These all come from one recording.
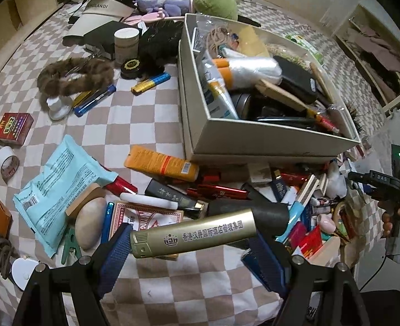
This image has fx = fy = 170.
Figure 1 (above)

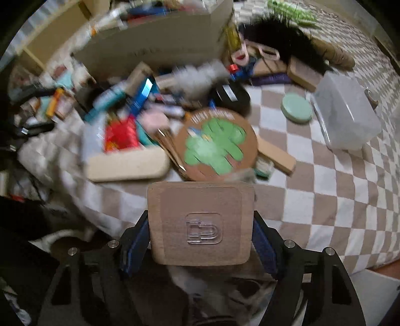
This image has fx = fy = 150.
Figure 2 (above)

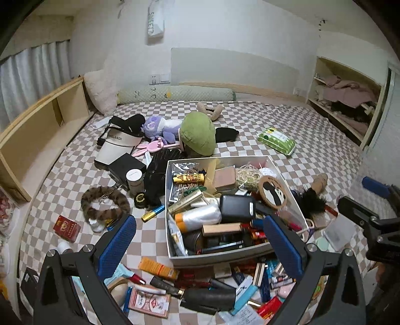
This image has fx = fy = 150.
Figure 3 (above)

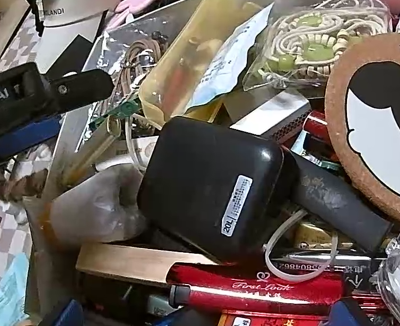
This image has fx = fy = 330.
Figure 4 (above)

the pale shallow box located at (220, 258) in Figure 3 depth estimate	25.7 centimeters
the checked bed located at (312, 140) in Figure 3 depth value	74.9 centimeters
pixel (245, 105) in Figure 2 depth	17.4 centimeters
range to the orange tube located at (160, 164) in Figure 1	22.1 centimeters
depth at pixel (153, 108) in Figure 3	91.6 centimeters
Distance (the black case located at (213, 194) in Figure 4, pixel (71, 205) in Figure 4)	9.5 centimeters
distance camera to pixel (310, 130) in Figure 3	84.2 centimeters
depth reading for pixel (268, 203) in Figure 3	31.3 centimeters
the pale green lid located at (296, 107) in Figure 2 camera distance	17.0 centimeters
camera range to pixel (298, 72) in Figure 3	101.5 centimeters
